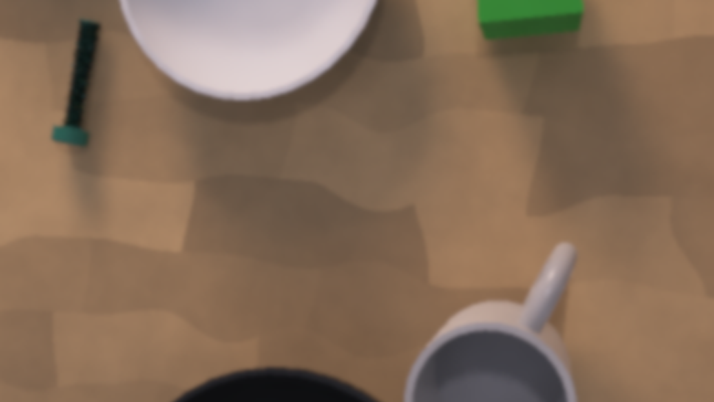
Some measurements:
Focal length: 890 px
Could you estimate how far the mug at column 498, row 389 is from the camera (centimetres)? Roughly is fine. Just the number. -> 42
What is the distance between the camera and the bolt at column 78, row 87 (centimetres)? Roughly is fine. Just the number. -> 46
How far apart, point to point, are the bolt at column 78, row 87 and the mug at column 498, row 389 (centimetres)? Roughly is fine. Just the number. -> 26
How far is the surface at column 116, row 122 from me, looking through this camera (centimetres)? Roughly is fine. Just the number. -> 47
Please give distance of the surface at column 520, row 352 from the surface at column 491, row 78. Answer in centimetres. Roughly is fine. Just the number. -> 13
